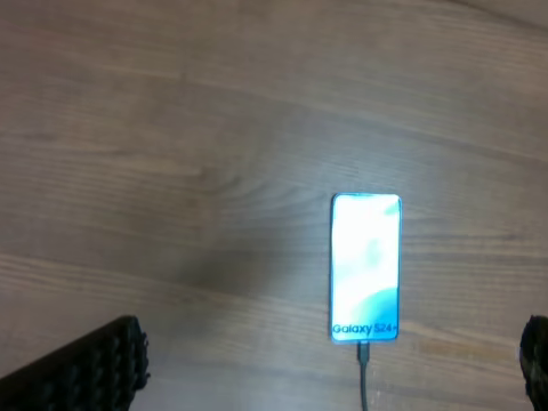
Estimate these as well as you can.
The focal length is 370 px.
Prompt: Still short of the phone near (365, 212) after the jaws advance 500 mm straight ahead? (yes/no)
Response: No.

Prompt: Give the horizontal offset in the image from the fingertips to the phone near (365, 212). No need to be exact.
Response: 5 cm right.

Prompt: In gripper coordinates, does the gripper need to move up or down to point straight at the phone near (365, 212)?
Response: Down.

